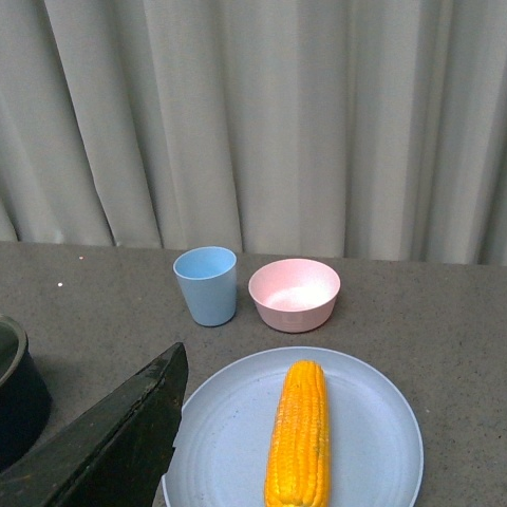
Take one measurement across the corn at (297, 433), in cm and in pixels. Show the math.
Physical size ≈ 4.9 cm
Opposite edges: (273, 433), (330, 434)
Size in pixels = √((330 - 273)² + (434 - 433)²) = 57 px
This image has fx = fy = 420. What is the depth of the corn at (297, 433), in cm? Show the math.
Distance = focal length × physical size / size in pixels = 420 × 4.9 / 57 = 36.1 cm
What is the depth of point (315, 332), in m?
0.541
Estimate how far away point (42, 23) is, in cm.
55.4
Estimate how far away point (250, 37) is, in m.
0.542
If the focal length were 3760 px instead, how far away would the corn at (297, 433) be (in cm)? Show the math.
Distance = focal length × physical size / size in pixels = 3760 × 4.9 / 57 = 323.2 cm
